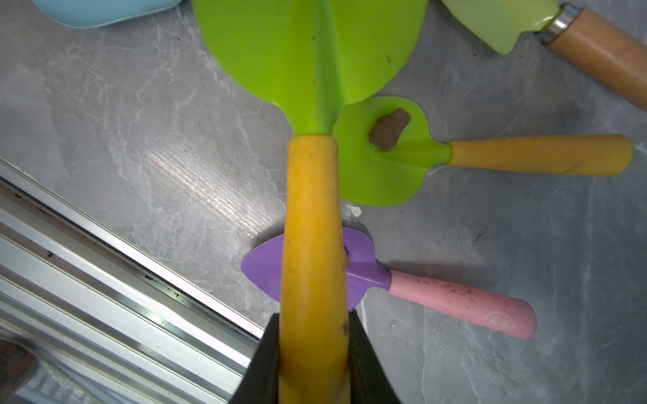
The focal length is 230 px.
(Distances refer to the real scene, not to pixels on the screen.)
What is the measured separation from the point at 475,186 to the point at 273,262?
16.7cm

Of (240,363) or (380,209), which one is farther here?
(240,363)

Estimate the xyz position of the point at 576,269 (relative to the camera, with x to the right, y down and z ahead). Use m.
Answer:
(0.228, 0.060, 0.199)

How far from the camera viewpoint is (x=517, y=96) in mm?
167

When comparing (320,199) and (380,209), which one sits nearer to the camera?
(320,199)

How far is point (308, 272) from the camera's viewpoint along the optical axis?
6.9 centimetres

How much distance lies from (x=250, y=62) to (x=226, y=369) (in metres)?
0.23

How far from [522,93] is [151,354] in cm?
35.5

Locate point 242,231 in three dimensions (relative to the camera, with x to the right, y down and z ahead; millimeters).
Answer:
(-57, 25, 175)

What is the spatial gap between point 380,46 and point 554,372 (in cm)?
32.8

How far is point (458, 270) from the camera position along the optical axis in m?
0.19

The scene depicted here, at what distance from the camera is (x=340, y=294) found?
71 mm

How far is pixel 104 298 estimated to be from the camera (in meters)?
0.18

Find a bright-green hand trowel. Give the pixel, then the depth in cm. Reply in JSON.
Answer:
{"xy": [307, 52], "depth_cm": 7.2}

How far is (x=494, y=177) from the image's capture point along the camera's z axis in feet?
0.58

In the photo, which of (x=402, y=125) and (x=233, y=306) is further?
(x=233, y=306)

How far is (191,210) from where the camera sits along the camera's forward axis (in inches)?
6.68

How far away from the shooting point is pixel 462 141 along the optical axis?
162 millimetres
